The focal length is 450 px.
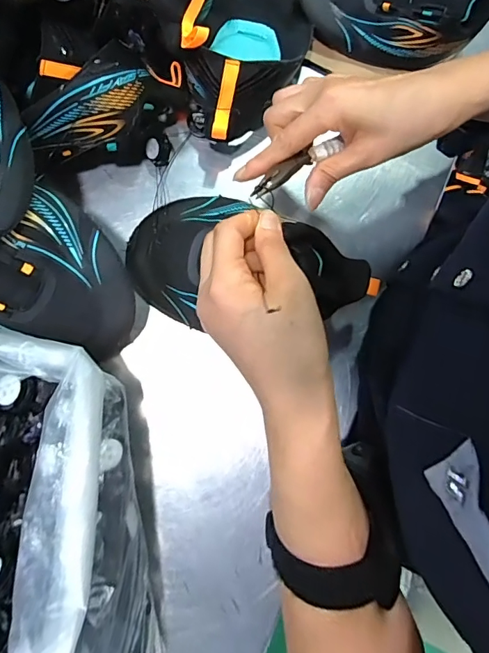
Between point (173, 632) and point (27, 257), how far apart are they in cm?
28.8

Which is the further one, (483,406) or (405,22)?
(405,22)

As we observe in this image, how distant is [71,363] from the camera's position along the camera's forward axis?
12.82 inches

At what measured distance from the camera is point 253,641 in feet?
1.36

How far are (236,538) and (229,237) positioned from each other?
0.799 feet

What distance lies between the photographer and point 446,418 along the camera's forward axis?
23.3 cm

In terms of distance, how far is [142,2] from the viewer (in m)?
0.29

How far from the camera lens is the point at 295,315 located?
10.35 inches

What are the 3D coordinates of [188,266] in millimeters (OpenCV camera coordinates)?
(-48, -61, 390)

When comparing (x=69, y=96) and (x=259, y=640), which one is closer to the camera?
(x=69, y=96)

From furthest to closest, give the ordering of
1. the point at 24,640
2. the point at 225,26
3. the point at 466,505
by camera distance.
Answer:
the point at 225,26 → the point at 24,640 → the point at 466,505

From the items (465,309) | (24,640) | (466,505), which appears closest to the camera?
(466,505)

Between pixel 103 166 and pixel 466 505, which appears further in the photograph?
pixel 103 166

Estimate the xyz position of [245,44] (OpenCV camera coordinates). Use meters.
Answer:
(0.002, -0.293, 0.400)

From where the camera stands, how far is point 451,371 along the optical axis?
0.24 meters

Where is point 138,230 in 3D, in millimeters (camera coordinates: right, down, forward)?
(-99, -97, 409)

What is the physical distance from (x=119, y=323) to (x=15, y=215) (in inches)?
4.49

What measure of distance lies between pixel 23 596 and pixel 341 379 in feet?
0.83

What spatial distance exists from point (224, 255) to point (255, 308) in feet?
0.13

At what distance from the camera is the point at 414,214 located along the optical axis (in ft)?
1.42

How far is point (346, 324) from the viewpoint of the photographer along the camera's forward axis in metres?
0.42

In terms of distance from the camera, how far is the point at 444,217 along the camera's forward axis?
1.633 feet
